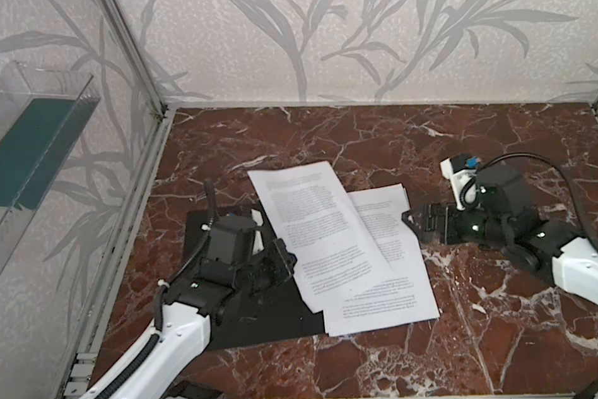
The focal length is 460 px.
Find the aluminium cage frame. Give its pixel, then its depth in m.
(86, 394), 0.455 m
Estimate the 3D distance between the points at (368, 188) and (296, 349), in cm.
38.5
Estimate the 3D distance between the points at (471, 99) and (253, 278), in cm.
81.0
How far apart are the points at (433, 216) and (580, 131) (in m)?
0.654
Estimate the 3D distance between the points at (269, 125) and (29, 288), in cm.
60.1
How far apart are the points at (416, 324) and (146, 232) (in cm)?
60.1
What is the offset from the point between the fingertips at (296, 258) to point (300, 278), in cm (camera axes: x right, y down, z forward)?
1.0, 3.2, -1.8
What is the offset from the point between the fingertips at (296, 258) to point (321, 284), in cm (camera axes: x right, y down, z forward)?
4.6, 5.1, 0.9
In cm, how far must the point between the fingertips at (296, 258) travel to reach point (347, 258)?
11.8
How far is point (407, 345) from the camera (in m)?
0.851
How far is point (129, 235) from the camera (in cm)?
102.1
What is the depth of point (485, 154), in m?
1.142
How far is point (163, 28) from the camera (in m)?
1.091
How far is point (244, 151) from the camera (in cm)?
114.8
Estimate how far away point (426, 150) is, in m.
1.148
